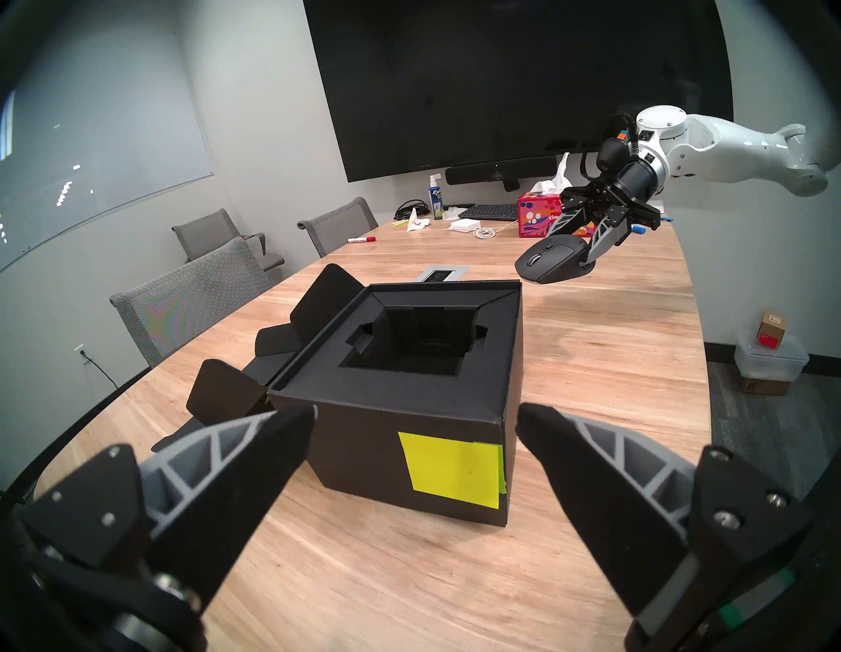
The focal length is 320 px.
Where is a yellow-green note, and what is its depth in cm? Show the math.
Pixel: (453, 468)
Edges: (407, 465), (504, 477)
Span in pixels = sqrt((504 - 407)^2 + (477 - 465)^2) = 98 px
Actual span: about 8.0 cm
Distance from the camera = focal length * actual span / span in pixels = 320 * 8.0 / 98 = 26.1 cm
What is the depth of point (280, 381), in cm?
29.6
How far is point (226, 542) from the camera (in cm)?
6.1
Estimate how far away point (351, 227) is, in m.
1.434
